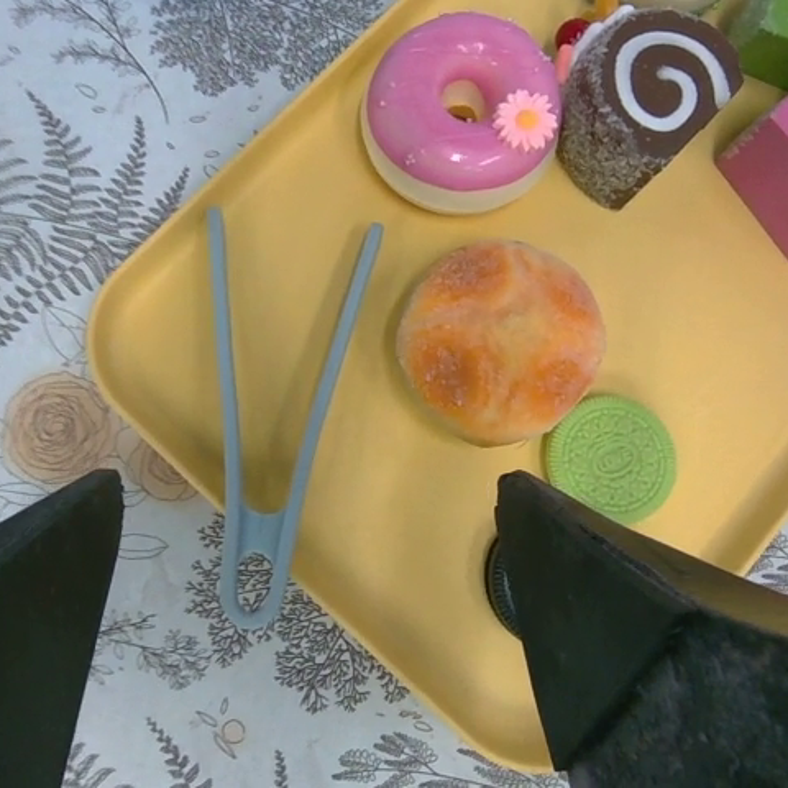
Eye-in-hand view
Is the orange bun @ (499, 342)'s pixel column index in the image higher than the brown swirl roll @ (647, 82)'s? No
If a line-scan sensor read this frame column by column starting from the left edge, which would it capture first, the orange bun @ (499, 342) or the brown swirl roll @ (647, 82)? The orange bun
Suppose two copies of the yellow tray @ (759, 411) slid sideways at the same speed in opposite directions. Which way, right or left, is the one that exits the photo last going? Left
